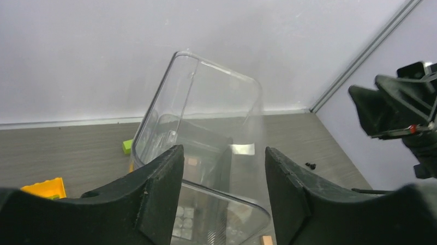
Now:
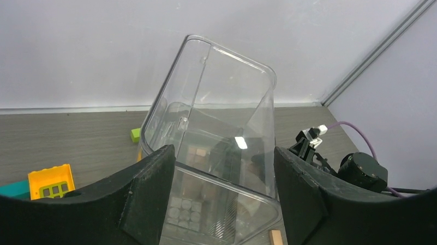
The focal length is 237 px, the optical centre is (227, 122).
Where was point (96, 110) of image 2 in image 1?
[88, 123]
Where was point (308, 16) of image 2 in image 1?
[292, 28]
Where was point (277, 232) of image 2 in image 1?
[268, 238]
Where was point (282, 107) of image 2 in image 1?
[271, 115]
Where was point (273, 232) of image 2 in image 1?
[264, 238]
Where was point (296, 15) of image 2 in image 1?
[280, 27]
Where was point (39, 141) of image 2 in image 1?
[30, 156]
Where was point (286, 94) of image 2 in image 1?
[275, 102]
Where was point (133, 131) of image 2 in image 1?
[125, 143]
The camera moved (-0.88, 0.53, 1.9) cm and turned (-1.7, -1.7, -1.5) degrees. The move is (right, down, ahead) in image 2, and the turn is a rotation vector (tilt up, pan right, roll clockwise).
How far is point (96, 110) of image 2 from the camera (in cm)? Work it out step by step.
Match in image 1: (88, 123)
Lens distortion: small
Without the rotation = (88, 123) rotated by (1.7, 1.7, 1.5) degrees = (97, 113)
Shift in y = 113 - 110 = 3 px, too small to triangulate
Depth by eye ≈ 59.6 cm
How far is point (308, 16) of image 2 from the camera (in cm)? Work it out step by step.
Match in image 1: (292, 28)
Lens distortion: small
Without the rotation = (292, 28) rotated by (1.7, 1.7, 1.5) degrees = (303, 21)
Shift in x = 303 - 308 = -5 px, too small to triangulate
Depth by eye ≈ 64.0 cm
